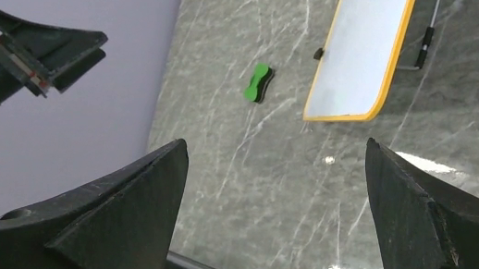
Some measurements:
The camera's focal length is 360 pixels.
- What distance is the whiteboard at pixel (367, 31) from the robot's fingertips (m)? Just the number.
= 0.286
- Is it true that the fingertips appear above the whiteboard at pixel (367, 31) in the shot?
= no
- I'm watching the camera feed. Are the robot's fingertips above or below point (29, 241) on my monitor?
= above
